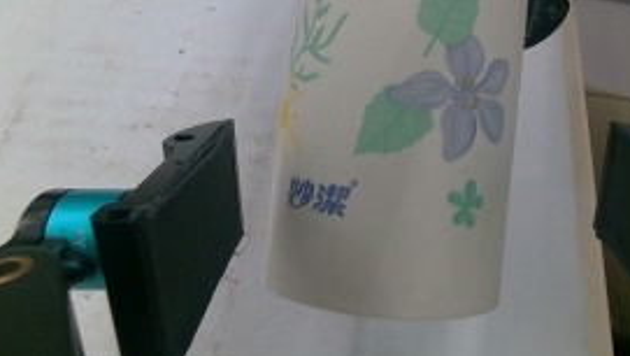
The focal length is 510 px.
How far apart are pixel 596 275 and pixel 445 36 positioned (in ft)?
0.529

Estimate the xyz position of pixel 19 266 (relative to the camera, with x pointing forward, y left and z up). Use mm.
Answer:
(69, 37, -11)

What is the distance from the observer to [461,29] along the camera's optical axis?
9.2 cm

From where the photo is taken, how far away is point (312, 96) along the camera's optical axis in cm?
9.7

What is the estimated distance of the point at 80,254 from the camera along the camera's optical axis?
0.267ft

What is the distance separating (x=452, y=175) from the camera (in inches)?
3.71

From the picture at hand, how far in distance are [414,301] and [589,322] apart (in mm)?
141

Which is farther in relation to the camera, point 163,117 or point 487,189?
point 163,117

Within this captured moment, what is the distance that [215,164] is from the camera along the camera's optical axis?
95mm

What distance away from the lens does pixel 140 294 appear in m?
0.076

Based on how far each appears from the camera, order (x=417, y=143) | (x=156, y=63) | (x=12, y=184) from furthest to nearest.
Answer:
(x=156, y=63)
(x=12, y=184)
(x=417, y=143)

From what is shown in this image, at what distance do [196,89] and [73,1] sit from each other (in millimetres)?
94

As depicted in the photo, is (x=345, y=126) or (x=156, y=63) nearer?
(x=345, y=126)

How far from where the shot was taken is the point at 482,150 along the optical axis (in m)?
0.096

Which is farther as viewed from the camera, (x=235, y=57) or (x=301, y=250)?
(x=235, y=57)

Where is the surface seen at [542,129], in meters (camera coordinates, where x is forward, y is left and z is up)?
(0.235, -0.112, 0.024)

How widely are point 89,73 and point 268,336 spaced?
158 millimetres

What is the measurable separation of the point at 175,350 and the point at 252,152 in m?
0.160

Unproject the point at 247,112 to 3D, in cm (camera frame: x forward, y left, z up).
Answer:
(24.7, 3.1, 3.2)

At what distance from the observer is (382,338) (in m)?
0.198

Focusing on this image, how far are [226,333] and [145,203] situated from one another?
13.8 centimetres

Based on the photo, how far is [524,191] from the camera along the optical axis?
222 millimetres

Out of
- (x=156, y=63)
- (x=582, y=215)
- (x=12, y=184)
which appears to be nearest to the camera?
(x=582, y=215)
